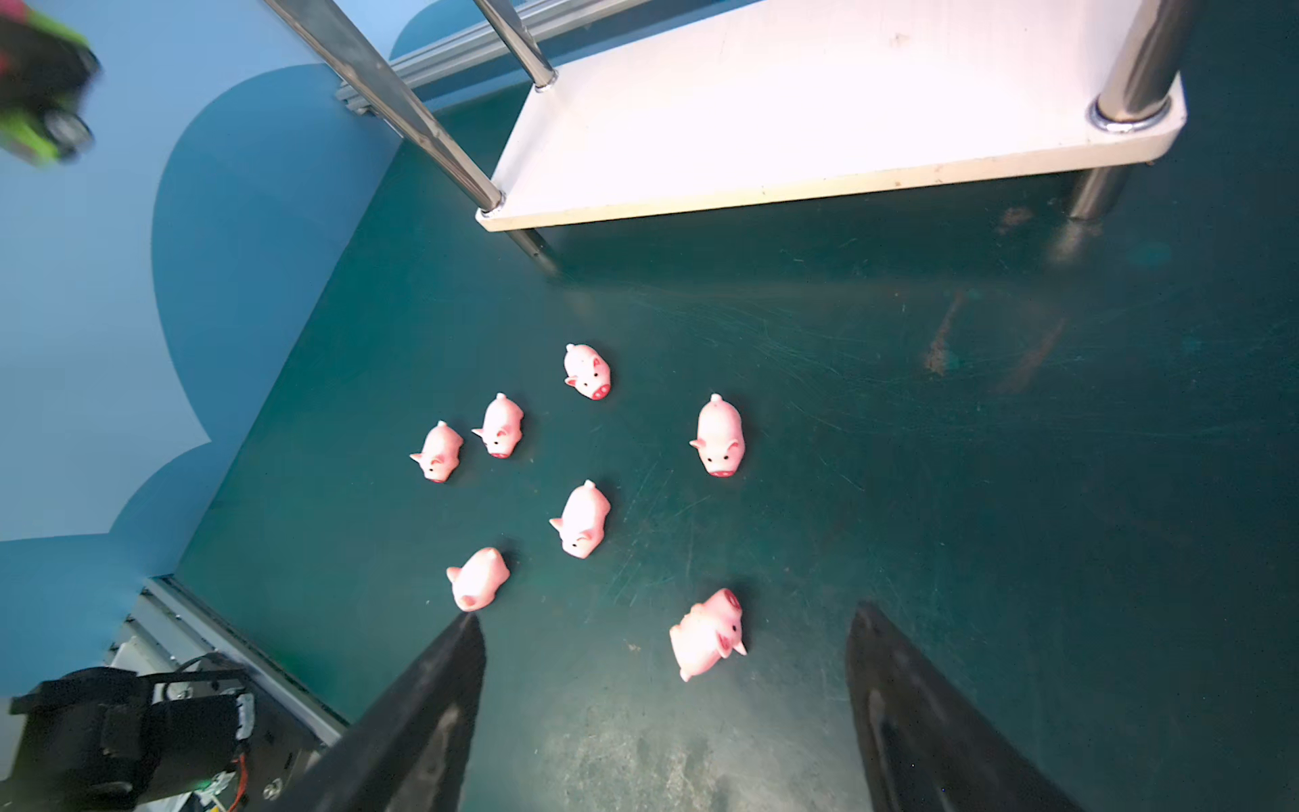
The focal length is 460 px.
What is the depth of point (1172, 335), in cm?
24.0
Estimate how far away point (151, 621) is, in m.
0.533
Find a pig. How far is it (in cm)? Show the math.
Pixel: (705, 635)
Edges: (673, 649), (739, 619)
Size in the image = sqrt((739 - 673)^2 + (649 - 619)^2) = 72 px
Real size: about 4.1 cm
Depth = focal length * real size / size in the image = 460 * 4.1 / 72 = 26.2 cm
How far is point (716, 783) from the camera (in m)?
0.250
